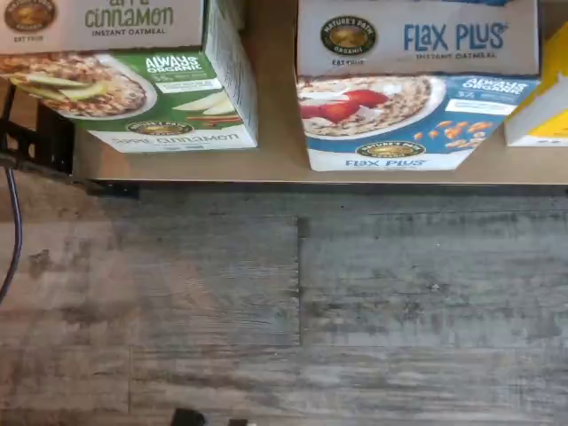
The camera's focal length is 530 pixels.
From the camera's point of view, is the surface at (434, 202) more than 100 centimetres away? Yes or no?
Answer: no
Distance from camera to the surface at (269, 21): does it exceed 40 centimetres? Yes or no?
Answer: yes
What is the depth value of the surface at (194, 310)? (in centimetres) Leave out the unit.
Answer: 55.7
